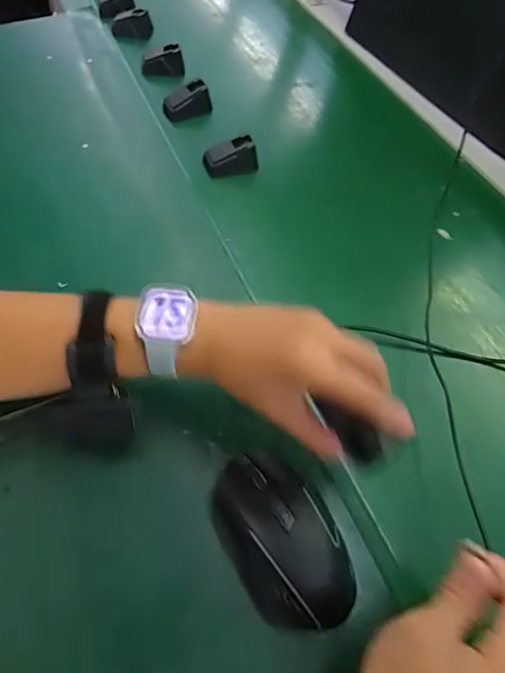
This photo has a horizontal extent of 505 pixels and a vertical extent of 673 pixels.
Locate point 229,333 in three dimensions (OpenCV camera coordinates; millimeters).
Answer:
(-20, -7, 356)

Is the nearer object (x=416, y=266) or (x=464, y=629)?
(x=464, y=629)

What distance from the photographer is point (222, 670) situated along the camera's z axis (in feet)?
1.59

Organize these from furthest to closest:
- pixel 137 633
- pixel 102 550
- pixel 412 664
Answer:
pixel 102 550 → pixel 137 633 → pixel 412 664

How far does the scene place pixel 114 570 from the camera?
0.56m

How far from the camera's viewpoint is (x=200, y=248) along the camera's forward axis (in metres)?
0.67

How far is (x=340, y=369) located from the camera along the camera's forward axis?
32.6 cm

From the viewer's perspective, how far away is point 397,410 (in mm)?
341

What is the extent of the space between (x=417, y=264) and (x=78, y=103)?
20.72 inches

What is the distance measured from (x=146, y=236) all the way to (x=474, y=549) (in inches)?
19.82

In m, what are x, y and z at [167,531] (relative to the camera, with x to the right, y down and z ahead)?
(-0.106, 0.212, 0.590)

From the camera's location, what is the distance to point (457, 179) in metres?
0.62

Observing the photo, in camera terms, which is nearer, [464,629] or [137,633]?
[464,629]

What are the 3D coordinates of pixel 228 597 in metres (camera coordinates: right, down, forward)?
(-0.032, 0.249, 0.538)

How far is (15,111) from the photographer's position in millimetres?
589

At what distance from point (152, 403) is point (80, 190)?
35.4 cm

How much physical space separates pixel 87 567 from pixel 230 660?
177 millimetres

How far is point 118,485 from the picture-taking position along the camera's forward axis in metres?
0.62

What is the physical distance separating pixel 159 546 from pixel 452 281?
0.47 meters

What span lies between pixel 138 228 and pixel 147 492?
0.35 metres

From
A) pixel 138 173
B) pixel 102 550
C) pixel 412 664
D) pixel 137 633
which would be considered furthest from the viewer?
pixel 138 173

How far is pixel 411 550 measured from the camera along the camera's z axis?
1.538 ft

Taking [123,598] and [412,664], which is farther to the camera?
[123,598]
